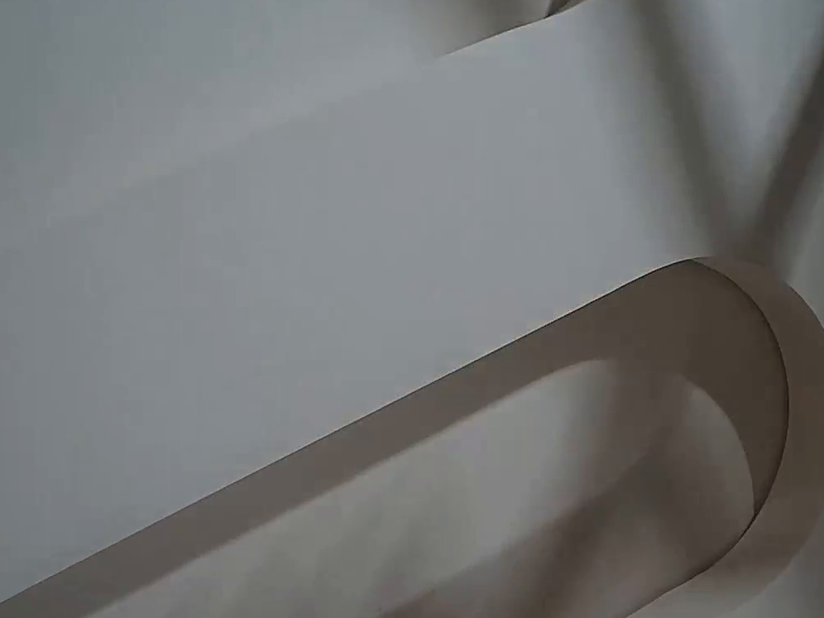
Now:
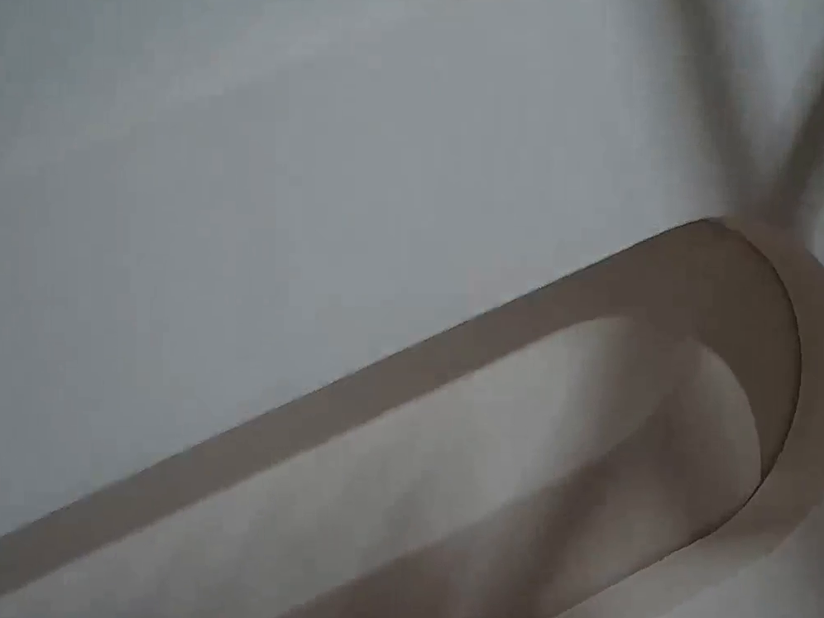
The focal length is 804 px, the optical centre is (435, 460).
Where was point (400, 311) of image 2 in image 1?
[388, 365]
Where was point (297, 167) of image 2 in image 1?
[280, 229]
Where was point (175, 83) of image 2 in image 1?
[158, 150]
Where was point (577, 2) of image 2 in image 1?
[551, 56]
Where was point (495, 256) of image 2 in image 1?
[479, 307]
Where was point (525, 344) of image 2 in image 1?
[513, 390]
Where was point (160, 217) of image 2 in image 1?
[147, 283]
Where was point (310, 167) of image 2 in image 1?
[293, 228]
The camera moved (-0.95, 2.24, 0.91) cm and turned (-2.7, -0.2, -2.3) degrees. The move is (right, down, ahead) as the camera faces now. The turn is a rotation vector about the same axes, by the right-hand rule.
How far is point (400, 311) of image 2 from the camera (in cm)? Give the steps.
In image 1: (388, 365)
Lens distortion: small
Without the rotation = (388, 365) rotated by (2.7, 0.2, 2.3) degrees = (395, 325)
Disparity in y = 325 - 311 = 14 px
Pixels from centre = 325 - 460 = -135 px
Depth = (focal length * move down - pixels from centre * move ahead) / disparity = (804 * 2.24 - (-135) * 0.91) / 14 = (1800.96 - (-122.85)) / 14 = 1923.81 / 14 = 137.4 cm
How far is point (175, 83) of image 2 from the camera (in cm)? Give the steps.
In image 1: (158, 150)
Lens distortion: too large to triangulate
Depth by eye ~ 134.0 cm
